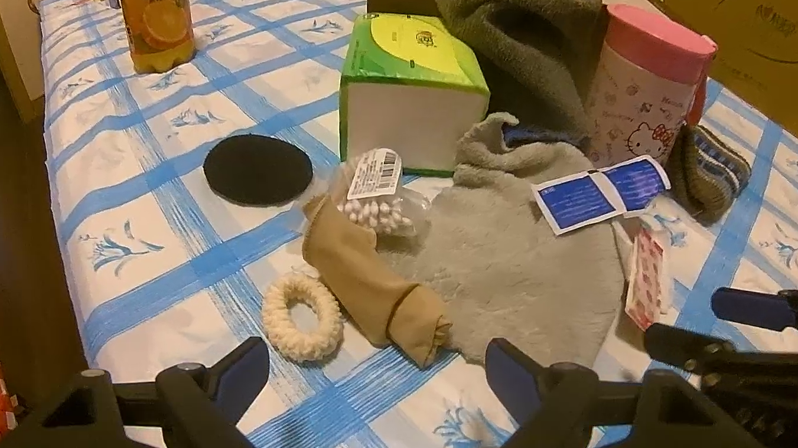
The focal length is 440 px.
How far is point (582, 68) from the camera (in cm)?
32.5
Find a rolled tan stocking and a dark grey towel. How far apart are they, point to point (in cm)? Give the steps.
Rolled tan stocking: pixel (373, 286), depth ~ 21.4 cm
Dark grey towel: pixel (515, 35), depth ~ 30.4 cm
Offset across the image ~ 20.9 cm
Depth offset = 30.4 - 21.4 = 9.0 cm
Total distance = sqrt(offset across the image**2 + depth offset**2) = sqrt(20.9**2 + 9.0**2) = 22.8 cm
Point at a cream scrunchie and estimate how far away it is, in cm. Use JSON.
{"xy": [302, 317], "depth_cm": 23.7}
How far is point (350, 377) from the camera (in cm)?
21.4
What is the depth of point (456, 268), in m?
0.25
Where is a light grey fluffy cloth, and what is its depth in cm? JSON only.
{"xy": [509, 265], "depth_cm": 24.7}
